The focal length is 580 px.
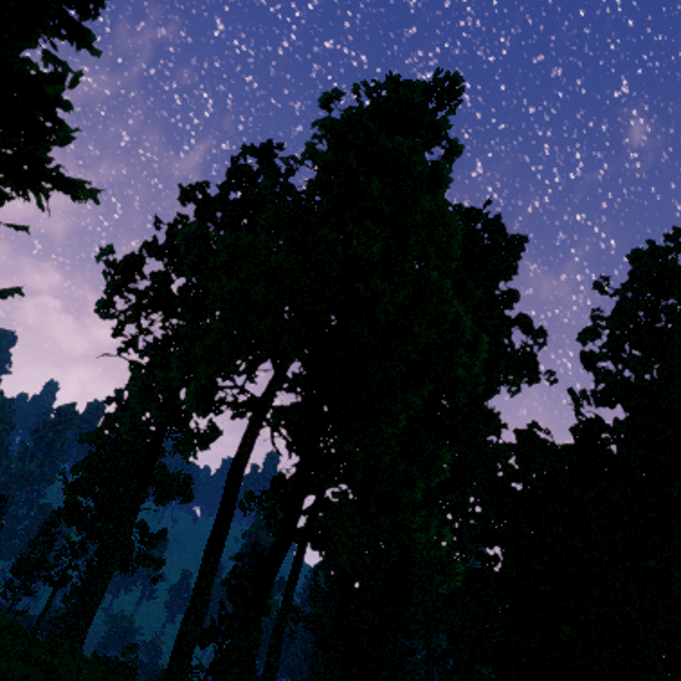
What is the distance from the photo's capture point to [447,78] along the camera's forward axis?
26935mm

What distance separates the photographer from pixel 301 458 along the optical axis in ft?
49.8

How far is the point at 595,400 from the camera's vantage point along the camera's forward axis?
139 ft

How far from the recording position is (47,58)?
971 cm

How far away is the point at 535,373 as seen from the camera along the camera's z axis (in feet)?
138

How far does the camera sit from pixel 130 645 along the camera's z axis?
70.0 m

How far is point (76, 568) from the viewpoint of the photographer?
65877 millimetres

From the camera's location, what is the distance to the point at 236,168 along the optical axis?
36764 millimetres
